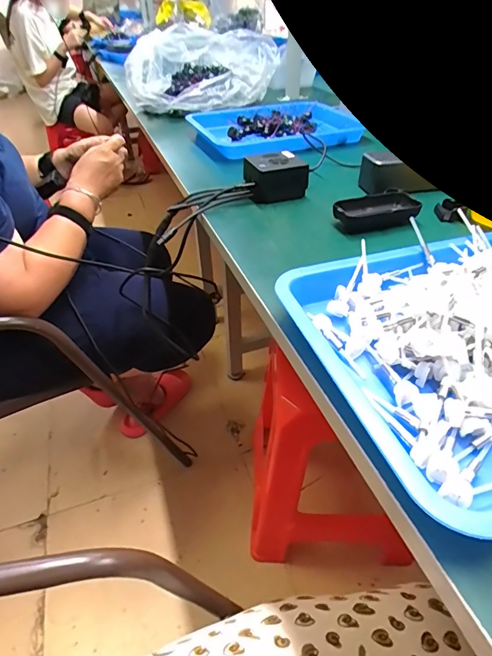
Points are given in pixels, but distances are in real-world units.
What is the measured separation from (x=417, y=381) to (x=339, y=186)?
442mm

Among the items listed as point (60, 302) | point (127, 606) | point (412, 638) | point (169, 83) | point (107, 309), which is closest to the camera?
point (412, 638)

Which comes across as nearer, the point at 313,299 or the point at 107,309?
the point at 313,299

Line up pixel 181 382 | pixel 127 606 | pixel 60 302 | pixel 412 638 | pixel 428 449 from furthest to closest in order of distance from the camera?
pixel 181 382 > pixel 127 606 > pixel 60 302 > pixel 412 638 > pixel 428 449

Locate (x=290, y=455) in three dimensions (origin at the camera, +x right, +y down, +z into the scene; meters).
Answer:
(0.077, 0.219, 0.689)

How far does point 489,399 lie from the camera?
0.902ft

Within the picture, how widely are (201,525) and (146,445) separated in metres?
0.307

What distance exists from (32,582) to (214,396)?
95.0 centimetres

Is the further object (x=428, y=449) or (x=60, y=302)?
(x=60, y=302)

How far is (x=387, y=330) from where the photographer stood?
33.4 centimetres

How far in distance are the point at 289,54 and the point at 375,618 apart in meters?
1.226

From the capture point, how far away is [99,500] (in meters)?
1.029

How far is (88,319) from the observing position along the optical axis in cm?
75.4

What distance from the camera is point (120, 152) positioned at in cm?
75.8

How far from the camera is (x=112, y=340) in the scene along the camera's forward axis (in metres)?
0.745

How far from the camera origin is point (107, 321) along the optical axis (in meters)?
0.752

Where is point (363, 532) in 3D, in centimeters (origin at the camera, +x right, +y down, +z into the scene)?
(23.0, 40.1, 78.8)

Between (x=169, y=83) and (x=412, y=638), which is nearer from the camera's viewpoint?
(x=412, y=638)

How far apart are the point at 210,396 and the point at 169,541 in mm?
439

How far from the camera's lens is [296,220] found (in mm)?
539

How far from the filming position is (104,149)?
28.43 inches

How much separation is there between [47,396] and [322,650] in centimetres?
66.1

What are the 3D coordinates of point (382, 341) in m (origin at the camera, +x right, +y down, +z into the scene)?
(0.113, 0.011, 0.331)
